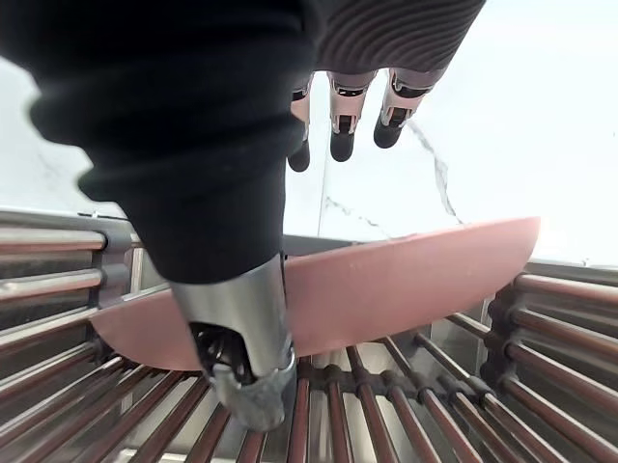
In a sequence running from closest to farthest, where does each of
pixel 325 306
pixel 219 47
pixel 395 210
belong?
pixel 219 47
pixel 325 306
pixel 395 210

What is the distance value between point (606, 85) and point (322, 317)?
673 mm

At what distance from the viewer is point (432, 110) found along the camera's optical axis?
454 mm

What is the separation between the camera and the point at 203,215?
0.045 meters

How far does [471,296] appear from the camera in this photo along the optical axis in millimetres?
97

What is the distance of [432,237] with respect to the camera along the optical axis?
88 mm

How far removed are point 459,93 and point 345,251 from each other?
0.505 meters

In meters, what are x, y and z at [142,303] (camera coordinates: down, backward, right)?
(0.020, -0.096, -0.052)

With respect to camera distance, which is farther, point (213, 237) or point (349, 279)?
point (349, 279)

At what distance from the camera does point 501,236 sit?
97mm

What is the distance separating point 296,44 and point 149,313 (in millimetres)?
88

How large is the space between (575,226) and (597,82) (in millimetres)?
252

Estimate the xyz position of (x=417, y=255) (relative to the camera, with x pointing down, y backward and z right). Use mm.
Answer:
(3, -80, 31)

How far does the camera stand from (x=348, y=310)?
8.2 centimetres

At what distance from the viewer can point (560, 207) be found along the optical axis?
42.4 cm

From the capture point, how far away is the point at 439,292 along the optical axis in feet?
0.286

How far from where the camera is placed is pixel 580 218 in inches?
16.55

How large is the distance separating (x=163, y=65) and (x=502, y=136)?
0.540m

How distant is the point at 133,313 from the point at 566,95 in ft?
2.116

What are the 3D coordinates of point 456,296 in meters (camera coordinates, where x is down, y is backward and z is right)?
(0.016, -0.091, 0.048)

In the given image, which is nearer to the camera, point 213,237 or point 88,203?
point 213,237

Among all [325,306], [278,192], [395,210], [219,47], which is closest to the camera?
[219,47]

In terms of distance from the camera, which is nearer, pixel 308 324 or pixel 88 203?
pixel 308 324
